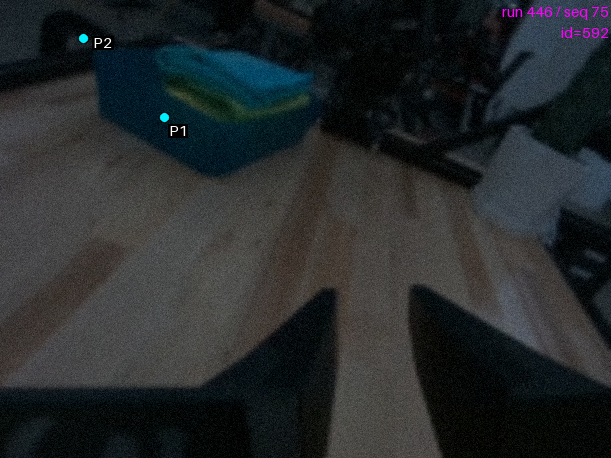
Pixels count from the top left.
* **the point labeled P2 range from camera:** 613 mm
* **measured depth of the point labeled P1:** 447 mm
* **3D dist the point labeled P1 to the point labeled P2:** 284 mm
